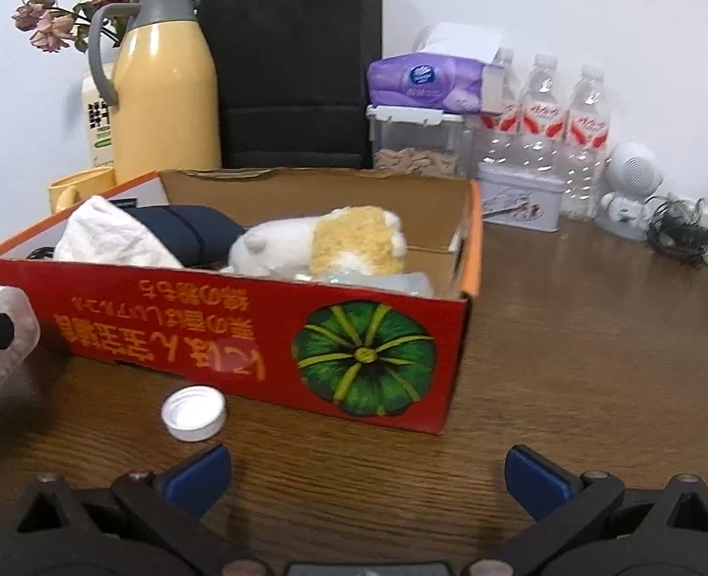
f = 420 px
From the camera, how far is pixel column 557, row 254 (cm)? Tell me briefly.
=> It's roughly 40.4 cm from the lens.
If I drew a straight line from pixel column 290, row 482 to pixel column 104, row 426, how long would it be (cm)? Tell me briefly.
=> I'd say 10.5 cm.
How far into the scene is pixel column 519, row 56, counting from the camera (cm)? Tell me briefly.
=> Pixel column 519, row 56 sits about 49.6 cm away.
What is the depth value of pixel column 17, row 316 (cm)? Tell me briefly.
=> Its depth is about 17.6 cm.
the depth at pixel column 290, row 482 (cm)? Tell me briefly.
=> Estimated at 15.7 cm.
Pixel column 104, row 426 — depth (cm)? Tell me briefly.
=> I'd estimate 17.9 cm.
